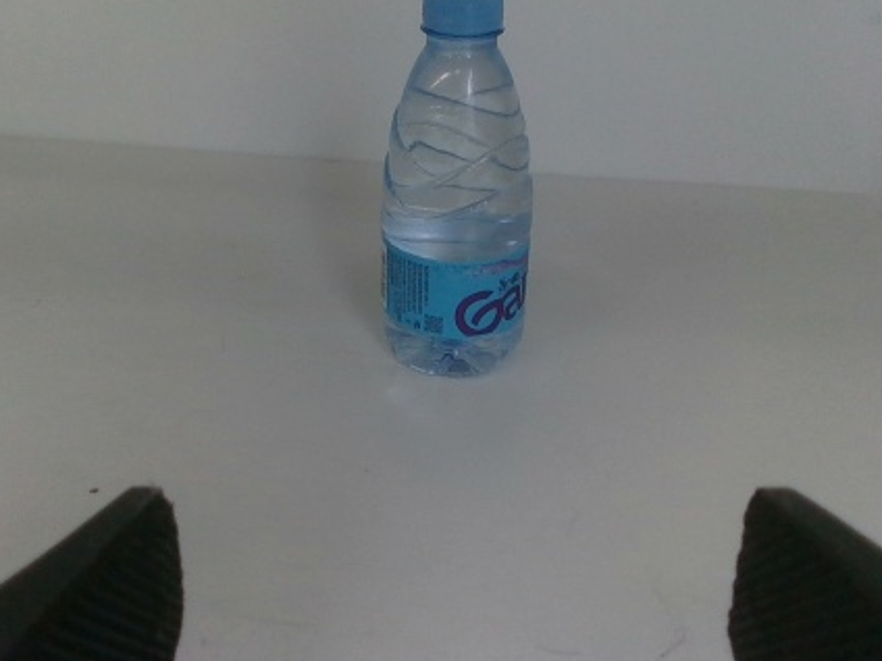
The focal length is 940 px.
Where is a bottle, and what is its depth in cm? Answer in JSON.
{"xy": [458, 204], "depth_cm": 38.1}
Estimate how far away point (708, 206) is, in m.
0.595
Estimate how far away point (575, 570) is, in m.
0.329
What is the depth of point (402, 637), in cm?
30.4
